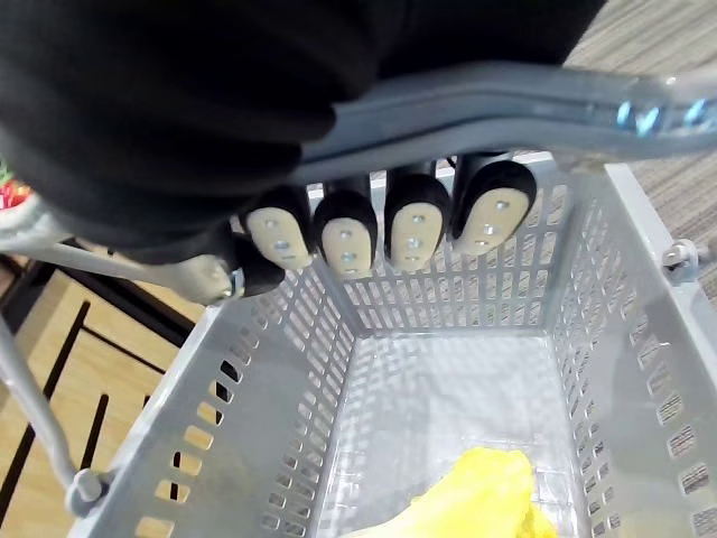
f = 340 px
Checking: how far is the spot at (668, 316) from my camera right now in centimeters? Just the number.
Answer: 13
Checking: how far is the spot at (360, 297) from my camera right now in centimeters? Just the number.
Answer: 38
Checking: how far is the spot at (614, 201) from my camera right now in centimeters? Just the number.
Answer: 17
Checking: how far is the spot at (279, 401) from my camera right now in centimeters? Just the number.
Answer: 28
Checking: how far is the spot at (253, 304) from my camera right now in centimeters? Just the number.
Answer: 26
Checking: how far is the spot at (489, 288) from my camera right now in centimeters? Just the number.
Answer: 32
